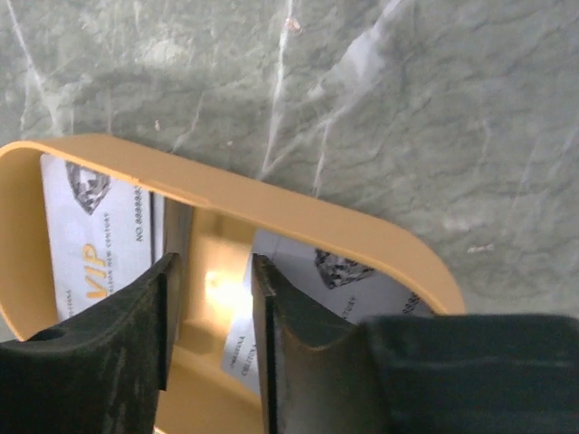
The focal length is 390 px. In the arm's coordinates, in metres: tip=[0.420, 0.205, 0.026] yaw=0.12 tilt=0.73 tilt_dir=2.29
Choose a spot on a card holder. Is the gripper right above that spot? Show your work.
Card holder: at (236, 203)
Going straight down, the gripper lands at: (236, 249)
Offset right in the image: about 0.017 m
Offset up in the image: about 0.029 m
Image right, in the arm's axes = (cos(yaw), sin(yaw)) = (cos(0.12), sin(0.12)) = (0.993, 0.120)
Image up, in the arm's axes = (-sin(yaw), cos(yaw)) = (-0.120, 0.993)
Move = offset right * image right + offset up * image up = 0.017 * (0.993, 0.120) + 0.029 * (-0.120, 0.993) = (0.013, 0.031) m
New position = tip + move = (0.420, 0.205) + (0.013, 0.031) = (0.433, 0.236) m
Length of the move = sqrt(0.013^2 + 0.031^2) = 0.034 m
Lined up (within 0.02 m)? 0.034 >= 0.02, so no
